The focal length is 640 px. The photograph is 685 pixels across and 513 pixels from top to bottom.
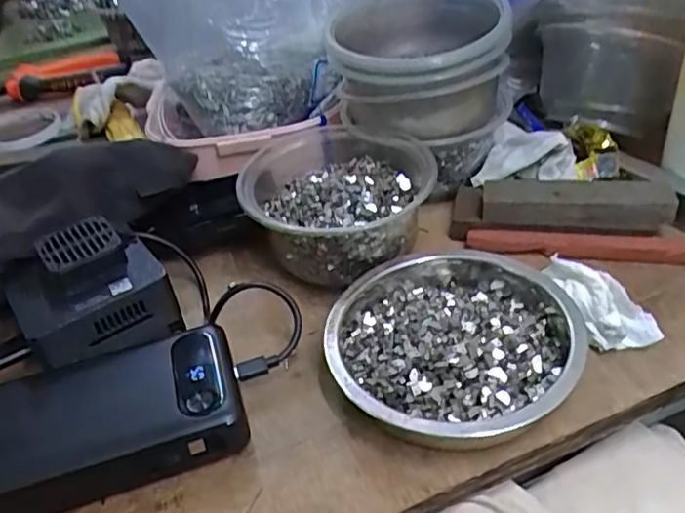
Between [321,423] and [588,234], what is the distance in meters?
0.200

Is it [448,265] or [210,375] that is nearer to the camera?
[210,375]

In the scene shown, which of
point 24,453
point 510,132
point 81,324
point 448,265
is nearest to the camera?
point 24,453

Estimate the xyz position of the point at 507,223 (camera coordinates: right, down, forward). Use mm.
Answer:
(101, -20, 391)

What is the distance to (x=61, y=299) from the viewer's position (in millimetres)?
345

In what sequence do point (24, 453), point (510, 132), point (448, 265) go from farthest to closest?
1. point (510, 132)
2. point (448, 265)
3. point (24, 453)

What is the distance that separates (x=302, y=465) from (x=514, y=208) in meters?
0.200

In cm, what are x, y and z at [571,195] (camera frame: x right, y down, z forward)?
(13.7, -3.7, 38.3)

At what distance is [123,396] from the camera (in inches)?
12.05

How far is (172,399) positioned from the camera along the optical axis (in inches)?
11.84

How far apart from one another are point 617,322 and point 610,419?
51 mm

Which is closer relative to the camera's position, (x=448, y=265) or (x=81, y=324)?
(x=81, y=324)

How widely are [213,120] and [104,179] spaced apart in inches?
3.53

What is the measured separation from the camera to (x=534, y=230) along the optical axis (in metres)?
0.391

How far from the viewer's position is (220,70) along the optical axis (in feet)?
1.517

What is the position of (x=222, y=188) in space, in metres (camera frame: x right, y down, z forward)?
(-0.084, -0.048, 0.450)

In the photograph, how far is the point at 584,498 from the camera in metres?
0.301

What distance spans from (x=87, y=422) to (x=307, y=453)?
0.103 m

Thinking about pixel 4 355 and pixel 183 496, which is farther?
pixel 4 355

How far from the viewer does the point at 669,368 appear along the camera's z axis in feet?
1.026

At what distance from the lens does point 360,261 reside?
36.0cm

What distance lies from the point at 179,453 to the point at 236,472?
2.8cm

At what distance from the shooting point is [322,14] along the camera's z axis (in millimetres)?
455
